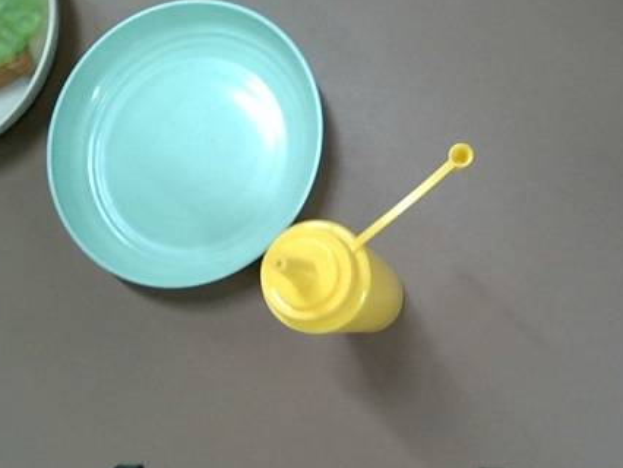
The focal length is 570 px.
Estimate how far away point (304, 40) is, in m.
0.40
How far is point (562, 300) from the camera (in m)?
0.35
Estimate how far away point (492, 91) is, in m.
0.37
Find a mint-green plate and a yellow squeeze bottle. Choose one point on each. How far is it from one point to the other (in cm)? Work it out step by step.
Mint-green plate: pixel (186, 127), depth: about 40.2 cm
Yellow squeeze bottle: pixel (326, 284), depth: about 22.2 cm
Gap across the image: about 15.4 cm
Depth gap = 40.2 - 22.2 = 18.0 cm
Total distance = sqrt(gap across the image^2 + depth gap^2) = sqrt(15.4^2 + 18.0^2) = 23.7 cm
